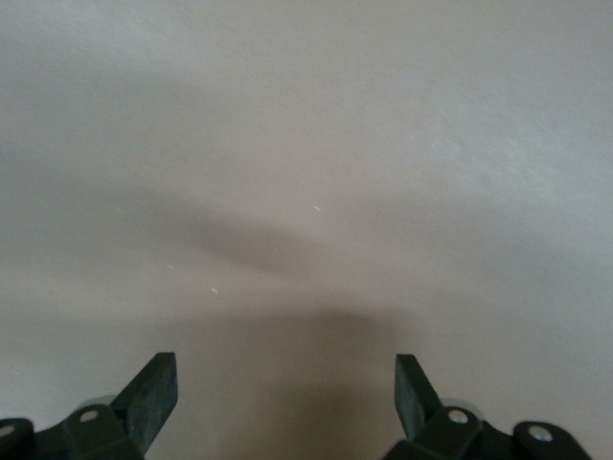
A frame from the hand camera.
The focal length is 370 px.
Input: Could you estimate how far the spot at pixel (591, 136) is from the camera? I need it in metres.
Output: 0.243 m.
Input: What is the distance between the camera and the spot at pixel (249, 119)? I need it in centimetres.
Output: 23.5 cm.
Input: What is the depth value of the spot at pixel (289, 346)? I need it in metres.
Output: 0.285 m.
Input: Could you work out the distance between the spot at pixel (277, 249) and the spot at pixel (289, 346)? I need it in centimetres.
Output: 7.9 cm.
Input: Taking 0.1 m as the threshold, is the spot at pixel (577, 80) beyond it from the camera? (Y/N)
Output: Y.
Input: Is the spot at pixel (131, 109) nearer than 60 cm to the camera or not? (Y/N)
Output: Y.
